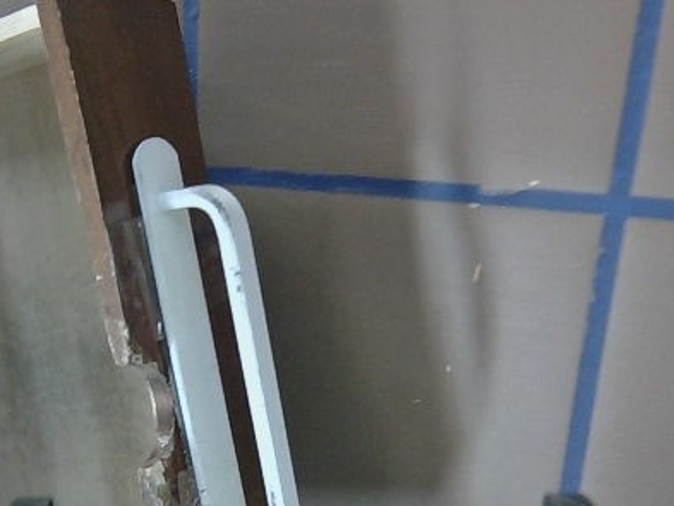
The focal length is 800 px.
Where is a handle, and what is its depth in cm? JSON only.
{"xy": [158, 174], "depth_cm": 30.8}
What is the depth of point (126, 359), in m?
0.29
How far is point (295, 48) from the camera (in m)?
0.43
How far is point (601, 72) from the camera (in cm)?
35.4
